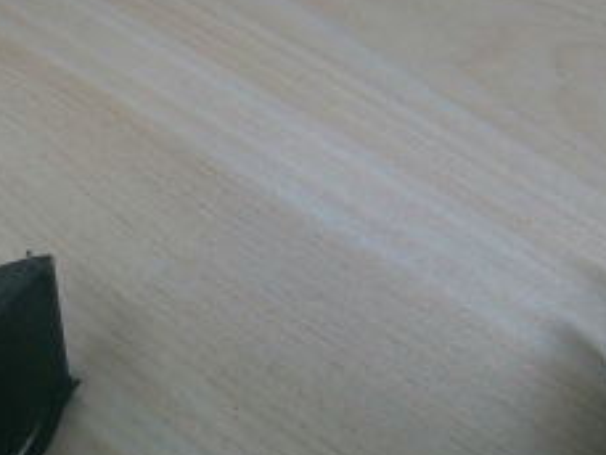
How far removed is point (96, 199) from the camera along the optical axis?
11.3cm

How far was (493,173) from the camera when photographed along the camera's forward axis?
117 millimetres

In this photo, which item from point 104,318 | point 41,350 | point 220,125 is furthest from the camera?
point 220,125

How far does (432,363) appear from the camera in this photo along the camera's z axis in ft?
0.323

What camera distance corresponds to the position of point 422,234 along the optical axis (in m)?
0.110

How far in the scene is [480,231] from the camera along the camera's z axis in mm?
111

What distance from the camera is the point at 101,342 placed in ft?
0.325

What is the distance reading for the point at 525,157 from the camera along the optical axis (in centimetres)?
11.9

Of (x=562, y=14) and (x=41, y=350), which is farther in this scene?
(x=562, y=14)

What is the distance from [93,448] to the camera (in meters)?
0.091

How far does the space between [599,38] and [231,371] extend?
0.113 meters

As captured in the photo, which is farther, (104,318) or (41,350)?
(104,318)

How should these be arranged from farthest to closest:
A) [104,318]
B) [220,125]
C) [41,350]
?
[220,125] > [104,318] > [41,350]

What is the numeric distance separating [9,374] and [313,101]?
8.1 cm

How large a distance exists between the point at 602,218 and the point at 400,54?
0.055 meters

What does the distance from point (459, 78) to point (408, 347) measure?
6.3cm

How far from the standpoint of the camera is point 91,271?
0.346ft

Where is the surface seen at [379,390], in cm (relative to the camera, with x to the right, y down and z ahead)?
(1.3, 2.7, 9.6)

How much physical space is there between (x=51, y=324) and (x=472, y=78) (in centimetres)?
10.0

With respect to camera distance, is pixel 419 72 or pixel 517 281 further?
pixel 419 72

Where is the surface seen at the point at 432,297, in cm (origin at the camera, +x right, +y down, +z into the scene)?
(2.3, 1.3, 10.4)

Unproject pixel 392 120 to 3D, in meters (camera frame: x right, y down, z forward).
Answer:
(0.019, -0.023, 0.123)
